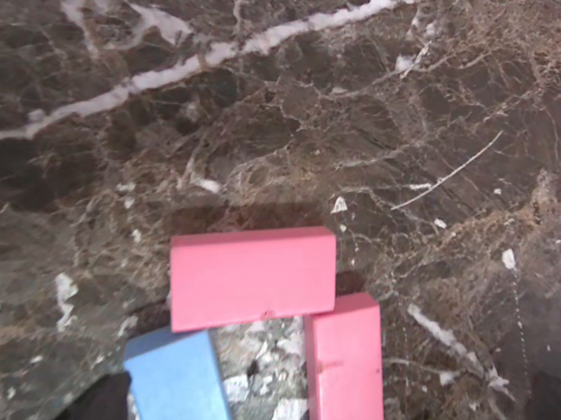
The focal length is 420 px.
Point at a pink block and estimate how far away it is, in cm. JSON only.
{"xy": [245, 276], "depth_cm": 14.9}
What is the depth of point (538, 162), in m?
0.206
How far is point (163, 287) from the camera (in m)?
0.155
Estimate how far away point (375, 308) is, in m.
0.167
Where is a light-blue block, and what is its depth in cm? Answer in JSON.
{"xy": [170, 361], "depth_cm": 14.4}
